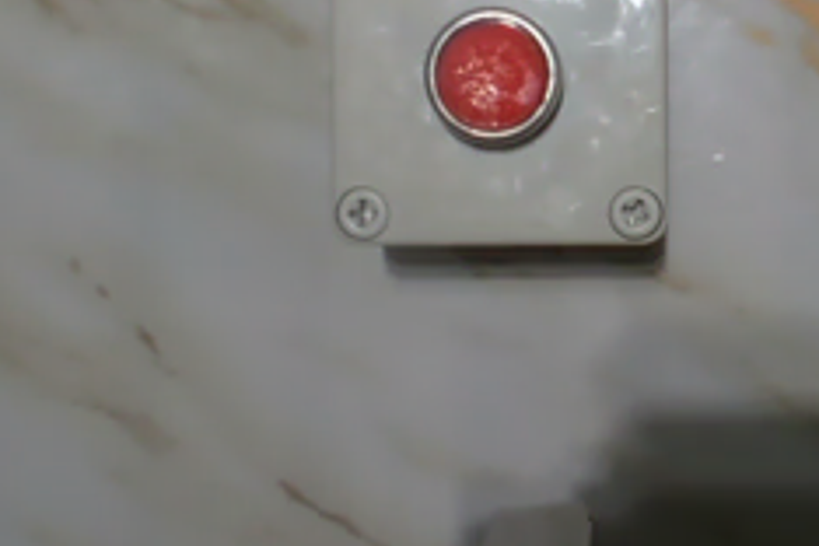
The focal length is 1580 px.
Operator: Please work out how wide the button @ (491, 71) is. Report lengths in cm. Number only.
Robot: 2.7
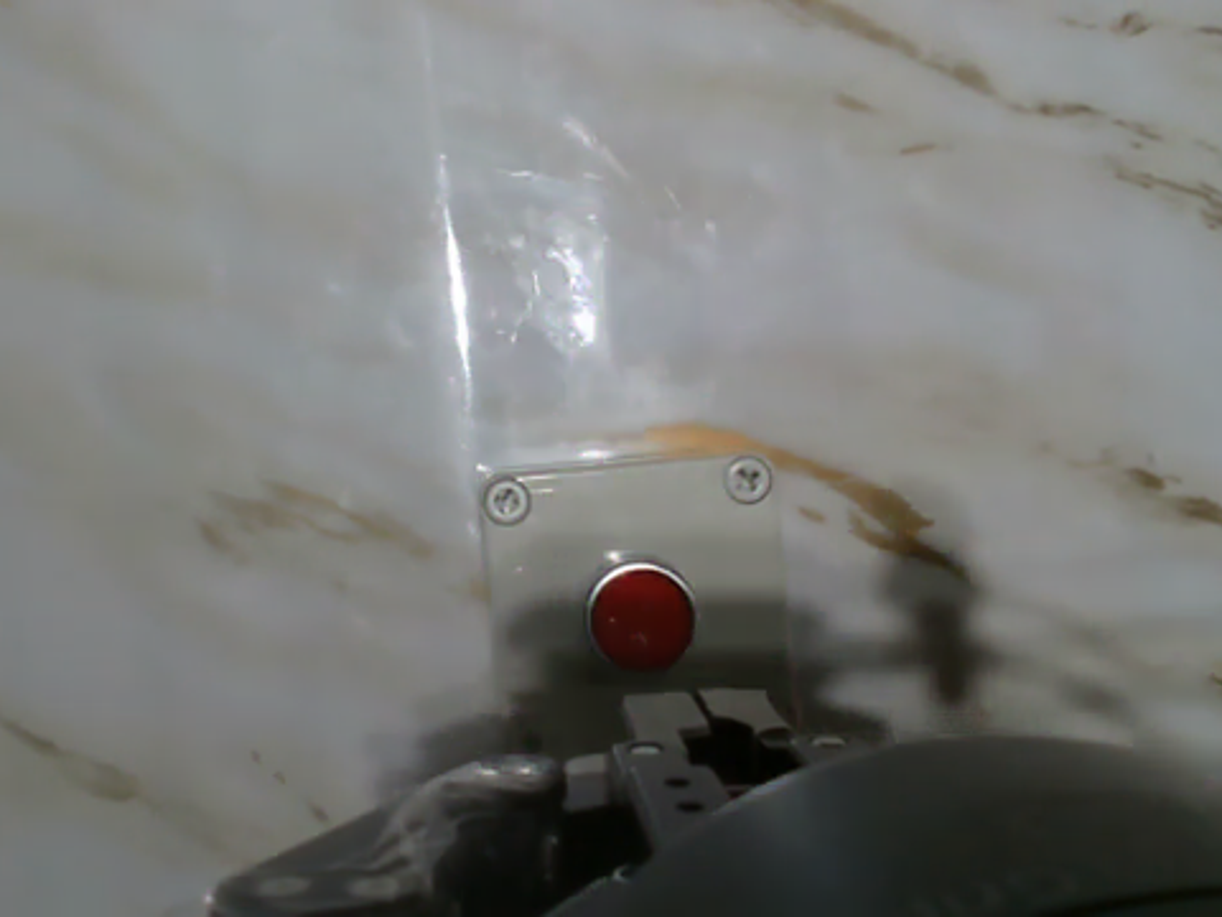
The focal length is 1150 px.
Operator: Please work out how wide the red button @ (637, 615) is. Report lengths in cm. Number only.
Robot: 2.5
